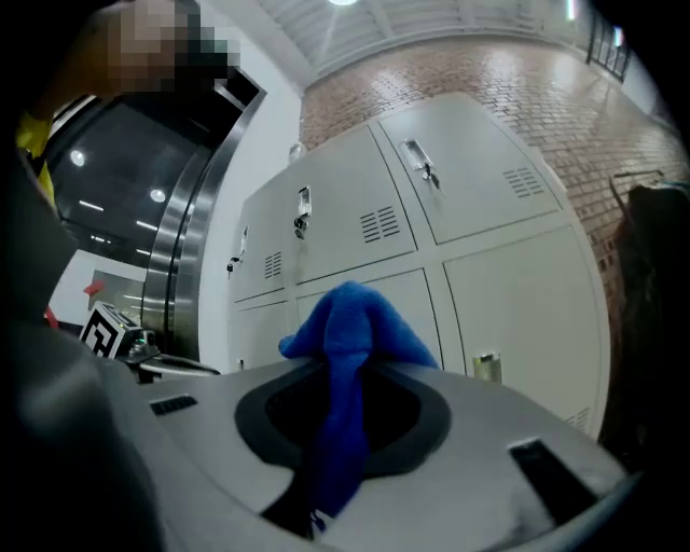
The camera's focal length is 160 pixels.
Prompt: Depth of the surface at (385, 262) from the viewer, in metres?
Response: 0.276m.

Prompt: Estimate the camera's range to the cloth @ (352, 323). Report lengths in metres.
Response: 0.090m.

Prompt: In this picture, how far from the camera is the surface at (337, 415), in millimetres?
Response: 82mm.

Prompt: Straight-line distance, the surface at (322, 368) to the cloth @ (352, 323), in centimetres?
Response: 3.1cm.

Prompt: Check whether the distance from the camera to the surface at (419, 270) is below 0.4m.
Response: Yes.

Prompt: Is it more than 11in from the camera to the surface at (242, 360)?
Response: Yes.

